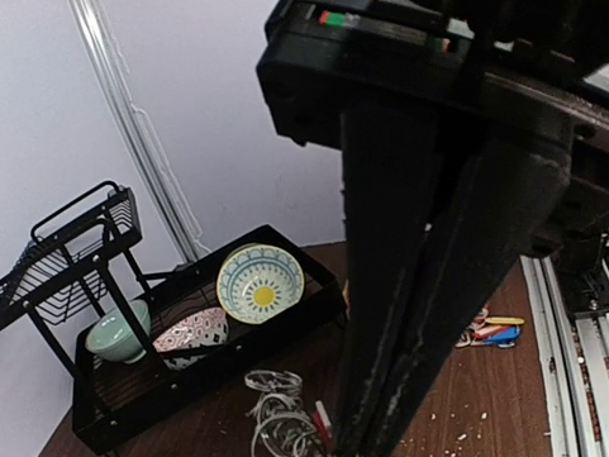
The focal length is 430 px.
Relative to the camera, the spot at pixel <285, 224> sits at a depth of 87.7 cm.
From the lens, the spot at pixel <495, 394> is about 38.9 cm away.
The estimated depth of the spot at pixel <458, 367> from the camera is 43.8 cm.
The depth of the spot at pixel <141, 191> is 88.1 cm.
The spot at pixel <141, 84> lies at a distance from the spot at pixel <458, 367> of about 77.6 cm.
In this image, the depth of the spot at pixel <34, 341> is roughly 58.3 cm.
